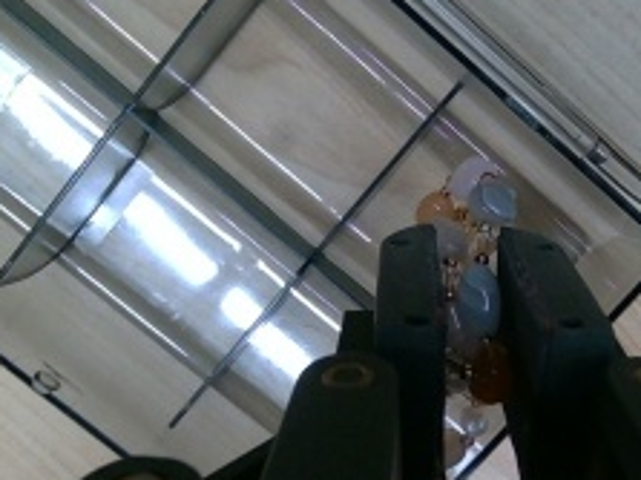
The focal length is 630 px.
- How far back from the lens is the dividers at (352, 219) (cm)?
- Roughly 18.3 cm from the viewpoint.
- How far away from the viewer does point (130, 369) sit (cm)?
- 20.1 cm.
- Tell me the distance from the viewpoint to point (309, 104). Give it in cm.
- About 18.1 cm from the camera.
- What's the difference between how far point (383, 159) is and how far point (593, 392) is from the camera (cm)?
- Estimated 10.7 cm.
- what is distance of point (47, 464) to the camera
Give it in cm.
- Around 20.9 cm.
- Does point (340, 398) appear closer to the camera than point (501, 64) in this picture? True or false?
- True
